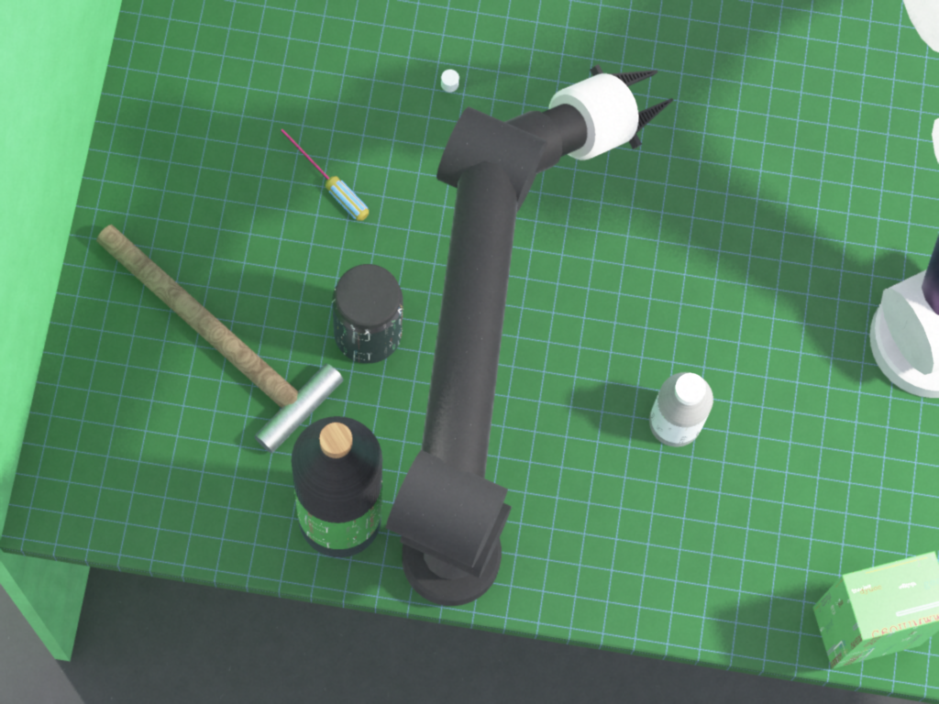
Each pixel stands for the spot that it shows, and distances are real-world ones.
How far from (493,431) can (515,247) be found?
21.3 cm

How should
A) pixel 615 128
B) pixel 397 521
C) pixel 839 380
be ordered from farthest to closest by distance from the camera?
pixel 839 380, pixel 615 128, pixel 397 521

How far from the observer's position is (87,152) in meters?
2.58

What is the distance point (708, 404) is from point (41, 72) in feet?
2.48

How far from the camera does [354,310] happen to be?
2406mm

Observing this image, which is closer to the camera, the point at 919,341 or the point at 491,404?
the point at 491,404

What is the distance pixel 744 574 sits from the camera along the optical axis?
2471mm

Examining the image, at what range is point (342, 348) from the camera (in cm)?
250.7

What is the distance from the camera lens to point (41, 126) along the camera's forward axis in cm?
231.9

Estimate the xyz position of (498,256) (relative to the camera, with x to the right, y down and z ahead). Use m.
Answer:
(0.028, -0.092, 2.235)

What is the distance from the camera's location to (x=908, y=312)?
2422mm

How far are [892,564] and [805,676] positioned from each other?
0.634 feet

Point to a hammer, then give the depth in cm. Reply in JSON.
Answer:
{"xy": [228, 345], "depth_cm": 249.8}

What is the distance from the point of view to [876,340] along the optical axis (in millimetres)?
2525

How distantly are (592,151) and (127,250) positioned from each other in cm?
52.4

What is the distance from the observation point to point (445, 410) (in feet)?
7.02

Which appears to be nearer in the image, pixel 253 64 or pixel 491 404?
pixel 491 404

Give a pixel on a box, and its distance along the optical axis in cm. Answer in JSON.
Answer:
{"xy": [880, 610], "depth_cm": 230.0}

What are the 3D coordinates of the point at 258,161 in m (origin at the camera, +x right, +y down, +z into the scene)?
(-0.234, -0.211, 2.591)
